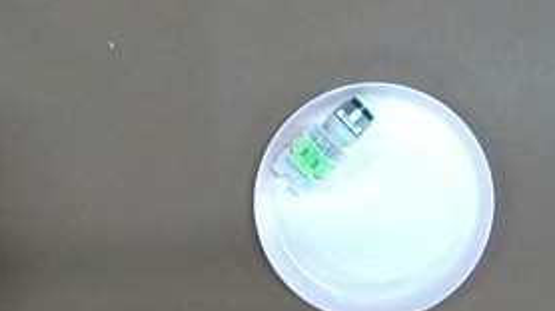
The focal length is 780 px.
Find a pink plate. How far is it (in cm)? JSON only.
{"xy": [406, 242], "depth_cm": 61.2}
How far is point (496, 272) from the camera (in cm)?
61.4
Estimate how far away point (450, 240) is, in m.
0.608
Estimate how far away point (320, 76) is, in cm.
60.1
